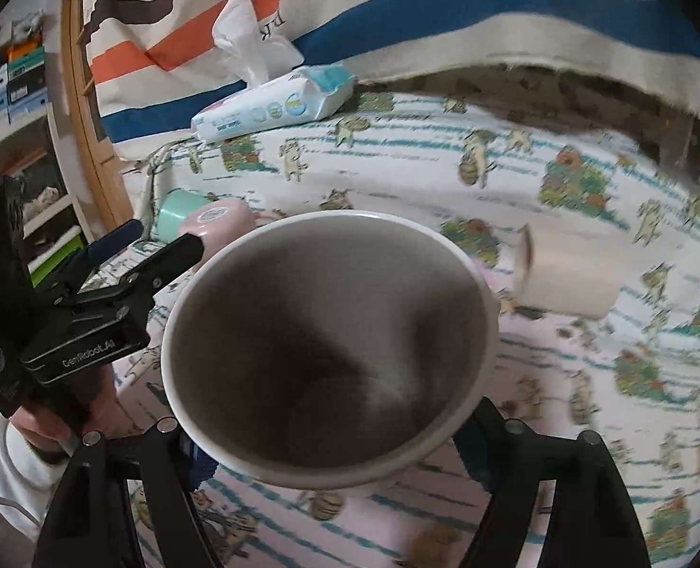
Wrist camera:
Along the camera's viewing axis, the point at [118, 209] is 98.2 cm out.
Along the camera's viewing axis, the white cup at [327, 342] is 13.8 cm out.
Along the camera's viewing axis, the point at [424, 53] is 23.6 cm out.
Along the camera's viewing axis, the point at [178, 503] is 4.4 cm out.
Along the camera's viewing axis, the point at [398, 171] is 26.6 cm out.
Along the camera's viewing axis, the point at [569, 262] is 19.3 cm out.
